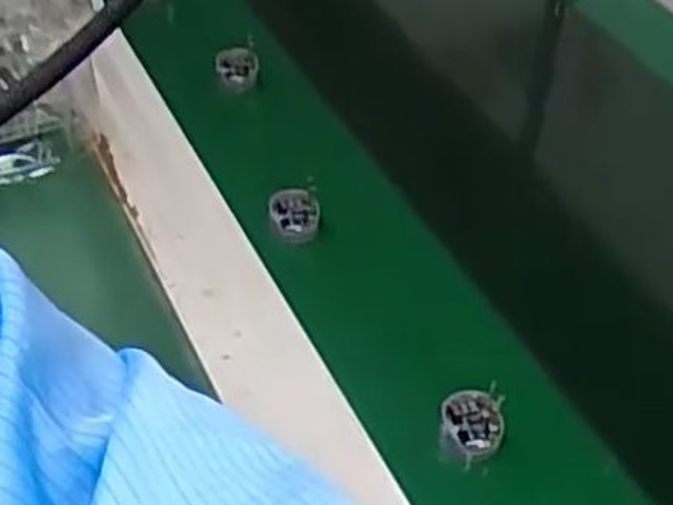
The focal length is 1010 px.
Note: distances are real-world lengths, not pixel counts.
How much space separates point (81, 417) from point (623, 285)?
75.4cm

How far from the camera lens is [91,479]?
1.054 ft

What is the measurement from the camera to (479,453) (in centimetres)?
43.0

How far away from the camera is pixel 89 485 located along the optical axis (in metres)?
0.322

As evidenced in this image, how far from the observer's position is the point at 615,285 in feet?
3.269

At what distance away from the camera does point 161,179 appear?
54.6 centimetres

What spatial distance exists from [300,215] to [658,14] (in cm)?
29.5

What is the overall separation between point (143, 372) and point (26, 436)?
0.065 metres

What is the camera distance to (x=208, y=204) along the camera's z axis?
0.535 meters

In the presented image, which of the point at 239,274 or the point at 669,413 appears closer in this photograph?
the point at 239,274

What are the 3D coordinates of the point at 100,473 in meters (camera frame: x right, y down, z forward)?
(-0.072, 0.068, 0.317)

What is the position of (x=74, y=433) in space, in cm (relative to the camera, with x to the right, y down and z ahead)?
(-8.2, 5.7, 32.5)

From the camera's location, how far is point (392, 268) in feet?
1.811

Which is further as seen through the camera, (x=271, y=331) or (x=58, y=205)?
(x=58, y=205)

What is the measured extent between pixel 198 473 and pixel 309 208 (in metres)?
0.228

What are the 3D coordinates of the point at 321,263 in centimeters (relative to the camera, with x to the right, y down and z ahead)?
(-0.8, 0.6, 55.2)

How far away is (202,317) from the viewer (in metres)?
0.476

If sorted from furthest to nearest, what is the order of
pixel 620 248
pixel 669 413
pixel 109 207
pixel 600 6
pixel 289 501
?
pixel 669 413 > pixel 620 248 > pixel 600 6 > pixel 109 207 > pixel 289 501

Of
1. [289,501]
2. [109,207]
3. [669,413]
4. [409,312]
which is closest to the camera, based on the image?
[289,501]

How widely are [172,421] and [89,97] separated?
259mm

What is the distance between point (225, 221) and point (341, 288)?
8.8cm

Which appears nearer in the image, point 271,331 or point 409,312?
point 271,331

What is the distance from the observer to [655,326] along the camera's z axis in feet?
3.332
